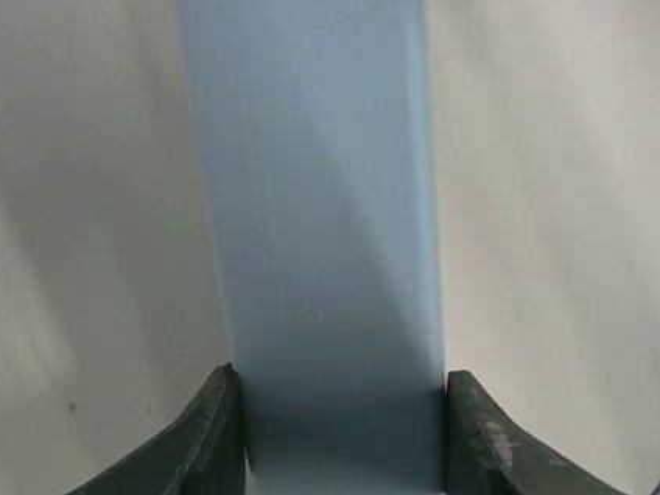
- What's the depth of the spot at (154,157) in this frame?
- 0.202 m.
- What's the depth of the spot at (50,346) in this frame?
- 0.177 m.
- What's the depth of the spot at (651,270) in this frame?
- 0.335 m.
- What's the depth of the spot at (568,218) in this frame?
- 0.304 m.
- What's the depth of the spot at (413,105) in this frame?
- 0.119 m.
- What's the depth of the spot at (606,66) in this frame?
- 0.339 m.
